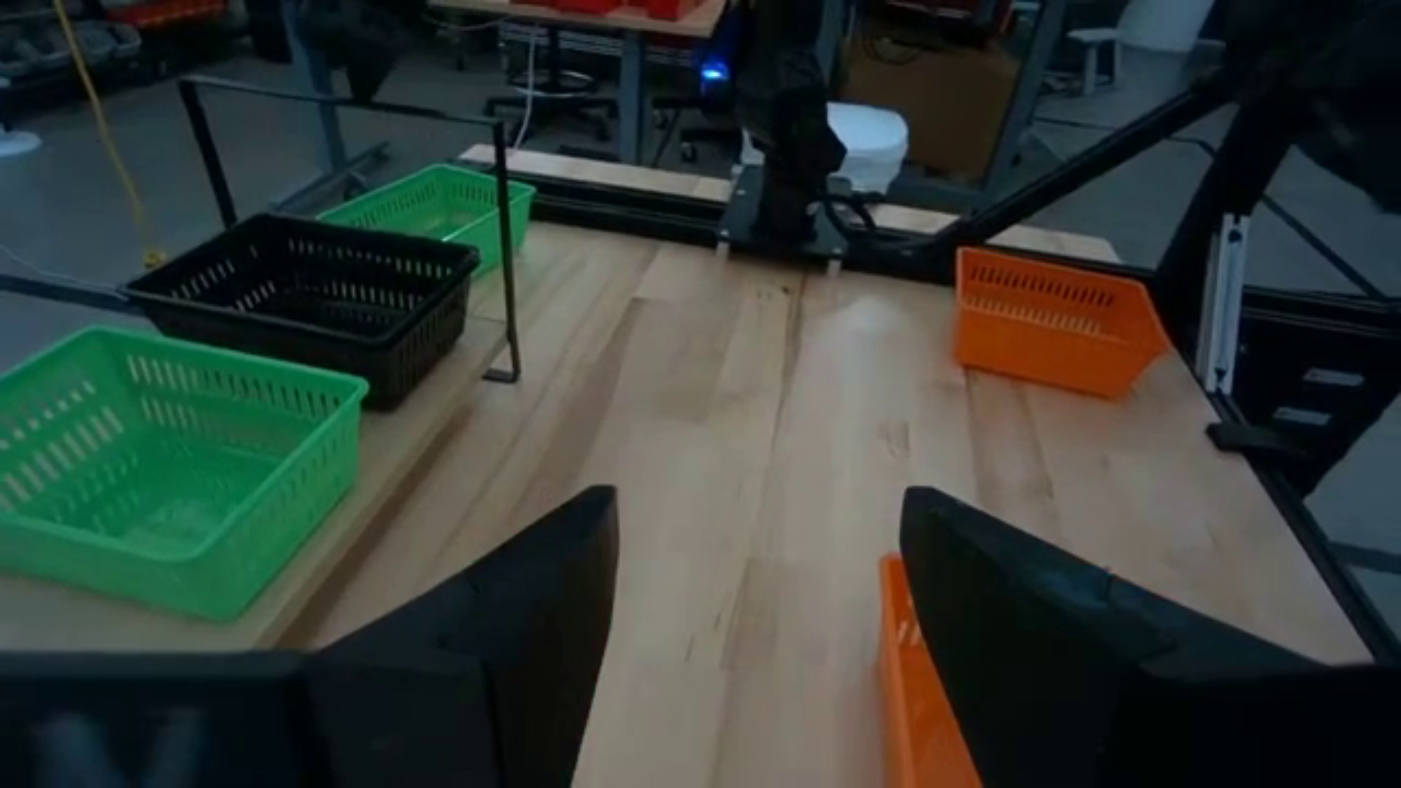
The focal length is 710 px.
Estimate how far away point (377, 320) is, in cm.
46.2
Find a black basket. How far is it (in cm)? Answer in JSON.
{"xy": [314, 294], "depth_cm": 47.7}
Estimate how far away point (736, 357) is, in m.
0.550
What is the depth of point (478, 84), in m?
3.699
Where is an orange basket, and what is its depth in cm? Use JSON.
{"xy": [1082, 353], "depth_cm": 53.1}
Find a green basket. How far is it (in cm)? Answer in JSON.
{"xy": [178, 441], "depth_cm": 35.9}
